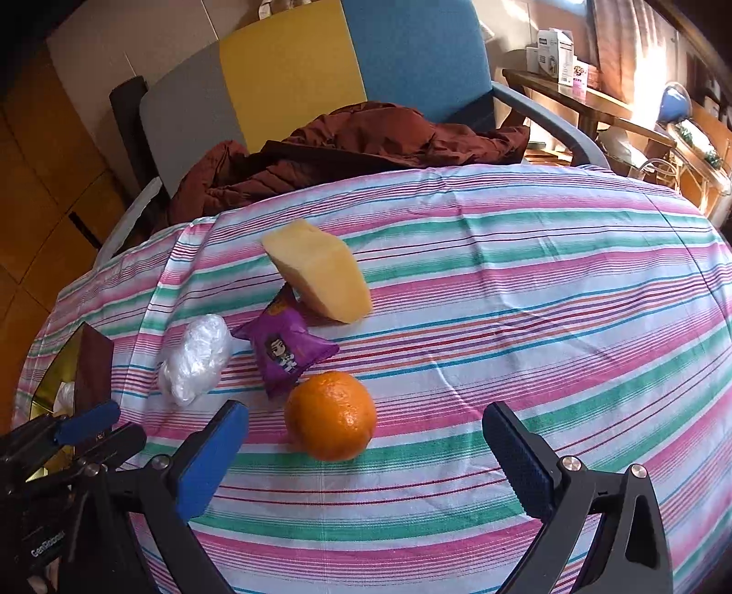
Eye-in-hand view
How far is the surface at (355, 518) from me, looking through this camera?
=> 13.2 cm
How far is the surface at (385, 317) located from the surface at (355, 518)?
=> 13.7 cm
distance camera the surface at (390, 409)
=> 16.6 cm
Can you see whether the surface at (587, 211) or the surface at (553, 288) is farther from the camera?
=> The surface at (587, 211)
